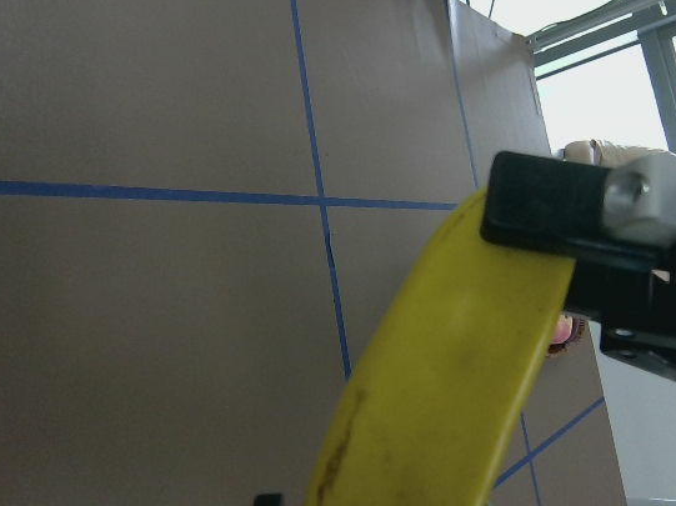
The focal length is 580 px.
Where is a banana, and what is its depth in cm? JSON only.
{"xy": [435, 394], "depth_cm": 12.8}
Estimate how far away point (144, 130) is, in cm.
50.3
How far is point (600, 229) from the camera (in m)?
0.136
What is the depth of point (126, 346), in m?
0.449
